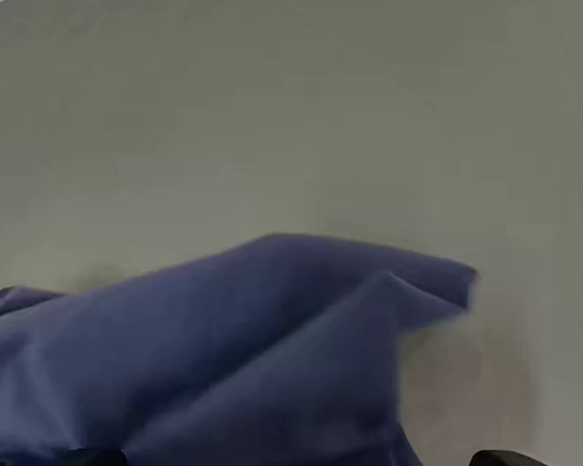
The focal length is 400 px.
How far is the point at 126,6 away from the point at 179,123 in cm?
27.8

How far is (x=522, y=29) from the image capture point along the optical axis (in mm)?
293

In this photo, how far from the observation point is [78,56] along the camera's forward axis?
321 millimetres

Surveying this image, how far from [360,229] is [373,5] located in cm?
25.7

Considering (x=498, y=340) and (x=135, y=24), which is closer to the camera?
(x=498, y=340)

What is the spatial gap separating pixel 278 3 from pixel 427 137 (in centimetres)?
22.4

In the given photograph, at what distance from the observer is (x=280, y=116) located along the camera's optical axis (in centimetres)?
22.7

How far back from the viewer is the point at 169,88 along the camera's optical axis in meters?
0.258

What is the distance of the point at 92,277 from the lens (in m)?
0.173

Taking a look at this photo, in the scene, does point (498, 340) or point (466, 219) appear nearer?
point (498, 340)

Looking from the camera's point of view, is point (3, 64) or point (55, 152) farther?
point (3, 64)

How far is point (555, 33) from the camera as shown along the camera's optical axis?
0.292 meters

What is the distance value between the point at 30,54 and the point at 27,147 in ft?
0.653

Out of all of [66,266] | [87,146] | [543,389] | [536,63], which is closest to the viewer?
[543,389]

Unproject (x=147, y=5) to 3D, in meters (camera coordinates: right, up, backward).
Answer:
(-0.157, 0.250, -0.379)

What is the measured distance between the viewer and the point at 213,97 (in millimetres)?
245

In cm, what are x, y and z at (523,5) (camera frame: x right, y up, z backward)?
(23.7, 24.4, -33.3)

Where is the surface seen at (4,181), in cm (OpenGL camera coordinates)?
(-18.9, 3.8, -22.2)

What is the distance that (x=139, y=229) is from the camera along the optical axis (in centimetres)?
18.6

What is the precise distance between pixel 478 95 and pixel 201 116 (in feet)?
0.567

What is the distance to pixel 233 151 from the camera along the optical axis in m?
0.212

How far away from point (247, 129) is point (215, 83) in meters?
0.059

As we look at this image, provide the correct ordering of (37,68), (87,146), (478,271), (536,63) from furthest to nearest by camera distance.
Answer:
(37,68)
(536,63)
(87,146)
(478,271)
